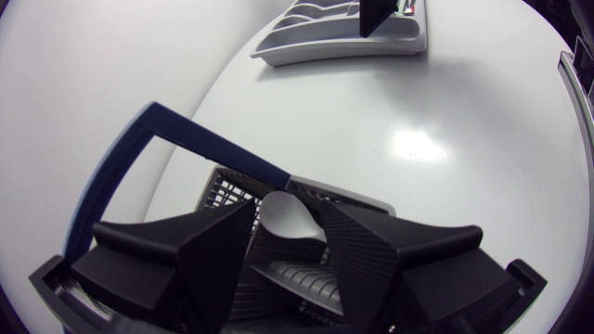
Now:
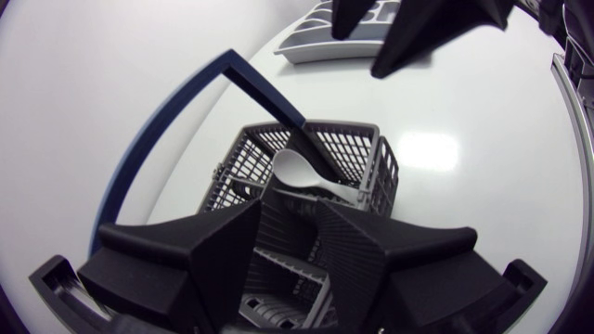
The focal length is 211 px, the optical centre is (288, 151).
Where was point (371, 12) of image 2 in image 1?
[355, 4]
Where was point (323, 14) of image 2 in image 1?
[304, 9]
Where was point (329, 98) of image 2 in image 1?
[314, 108]
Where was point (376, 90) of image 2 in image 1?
[367, 97]
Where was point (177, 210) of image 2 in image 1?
hidden
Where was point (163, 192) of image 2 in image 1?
[149, 212]
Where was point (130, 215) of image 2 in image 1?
hidden
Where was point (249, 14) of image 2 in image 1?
[226, 14]
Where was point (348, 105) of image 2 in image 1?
[335, 116]
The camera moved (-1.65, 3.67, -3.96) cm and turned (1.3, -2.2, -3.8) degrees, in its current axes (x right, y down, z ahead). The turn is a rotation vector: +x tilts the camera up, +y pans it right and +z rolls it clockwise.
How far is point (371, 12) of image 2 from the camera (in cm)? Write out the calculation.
In image 1: (355, 4)
Lens distortion: too large to triangulate
Estimated depth ≈ 37.9 cm
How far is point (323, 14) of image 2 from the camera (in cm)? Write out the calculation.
In image 1: (304, 9)
Lens distortion: too large to triangulate
Estimated depth ≈ 51.8 cm
